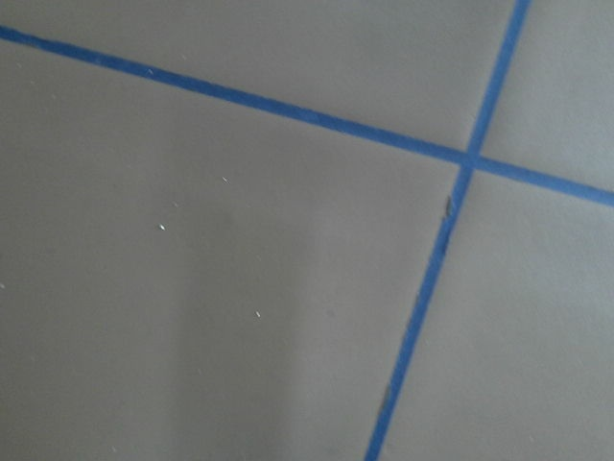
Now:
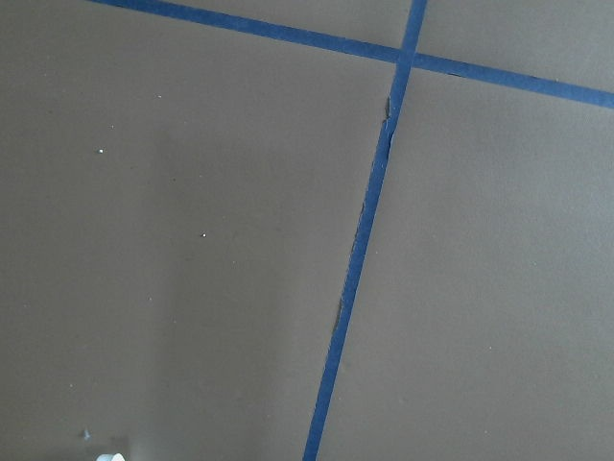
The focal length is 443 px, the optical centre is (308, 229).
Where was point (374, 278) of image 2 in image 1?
[423, 366]
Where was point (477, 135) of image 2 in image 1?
[533, 239]
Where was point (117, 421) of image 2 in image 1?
out of view
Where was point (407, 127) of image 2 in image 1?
[465, 225]
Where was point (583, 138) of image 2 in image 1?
out of view
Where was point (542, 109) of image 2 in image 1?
[599, 219]
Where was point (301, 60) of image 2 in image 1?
[368, 154]
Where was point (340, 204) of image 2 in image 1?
[394, 293]
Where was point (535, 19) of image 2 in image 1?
[599, 133]
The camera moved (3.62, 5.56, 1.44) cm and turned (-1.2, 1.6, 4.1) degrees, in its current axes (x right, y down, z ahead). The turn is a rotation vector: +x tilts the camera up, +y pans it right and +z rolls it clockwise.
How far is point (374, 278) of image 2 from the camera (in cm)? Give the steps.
In image 1: (423, 366)
Lens distortion: small
With the camera's turn undone = (423, 366) rotated by (1.2, -1.6, -4.1) degrees = (418, 347)
Disparity in y = 347 − 278 = 69 px
Pixels from centre = 347 − 229 = 118 px
Depth = (focal length × move down − pixels from centre × move ahead) ÷ disparity = (443 × 5.56 − 118 × 1.44) ÷ 69 = (2463.08 − 169.92) ÷ 69 = 2293.16 ÷ 69 = 33.2 cm
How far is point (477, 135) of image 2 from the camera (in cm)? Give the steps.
In image 1: (533, 239)
Lens distortion: small
With the camera's turn undone = (533, 239) rotated by (1.2, -1.6, -4.1) degrees = (517, 214)
Disparity in y = 214 − 135 = 79 px
Pixels from centre = 214 − 229 = -15 px
Depth = (focal length × move down − pixels from centre × move ahead) ÷ disparity = (443 × 5.56 − (-15) × 1.44) ÷ 79 = (2463.08 − (-21.6)) ÷ 79 = 2484.68 ÷ 79 = 31.5 cm
